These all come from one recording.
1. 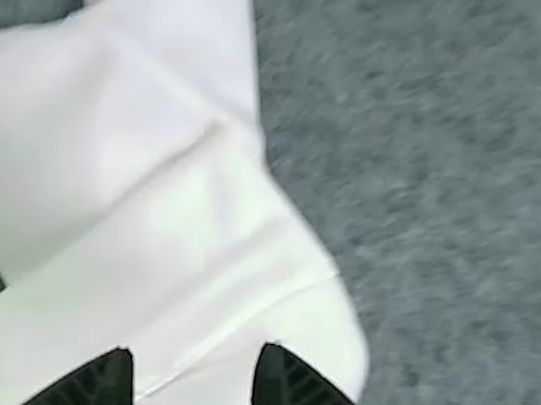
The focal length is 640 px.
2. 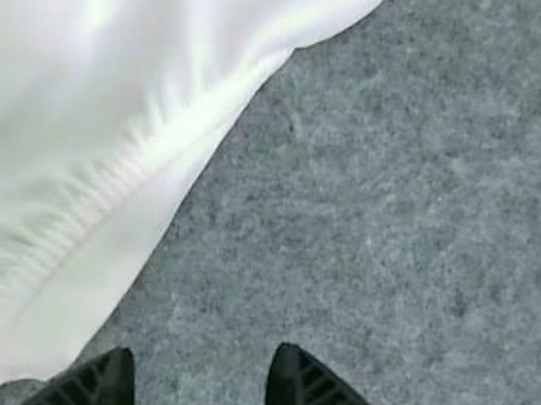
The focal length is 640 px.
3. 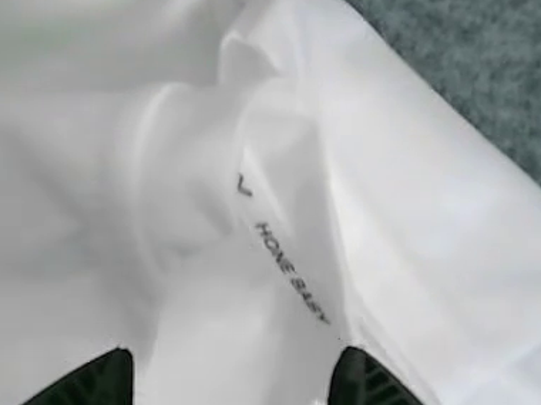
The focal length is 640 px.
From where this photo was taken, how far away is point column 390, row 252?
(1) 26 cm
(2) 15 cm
2

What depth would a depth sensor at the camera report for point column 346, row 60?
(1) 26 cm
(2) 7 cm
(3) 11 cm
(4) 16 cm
4

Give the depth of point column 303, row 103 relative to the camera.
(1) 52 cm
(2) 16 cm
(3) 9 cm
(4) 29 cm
2

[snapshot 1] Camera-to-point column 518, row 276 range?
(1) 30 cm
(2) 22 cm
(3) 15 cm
2

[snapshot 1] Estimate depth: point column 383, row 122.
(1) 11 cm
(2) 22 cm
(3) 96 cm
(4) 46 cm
2

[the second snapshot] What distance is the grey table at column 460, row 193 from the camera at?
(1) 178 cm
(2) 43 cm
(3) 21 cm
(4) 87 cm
3

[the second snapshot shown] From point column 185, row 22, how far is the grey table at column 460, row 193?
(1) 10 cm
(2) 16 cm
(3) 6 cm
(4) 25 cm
1

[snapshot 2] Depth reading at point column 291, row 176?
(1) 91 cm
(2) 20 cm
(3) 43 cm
2

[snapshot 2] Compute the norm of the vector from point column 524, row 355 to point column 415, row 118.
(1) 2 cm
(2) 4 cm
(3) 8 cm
3

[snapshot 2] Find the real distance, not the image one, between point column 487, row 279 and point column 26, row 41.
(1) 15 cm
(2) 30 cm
1

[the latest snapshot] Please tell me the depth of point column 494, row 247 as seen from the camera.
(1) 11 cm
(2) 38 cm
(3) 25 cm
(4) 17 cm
4

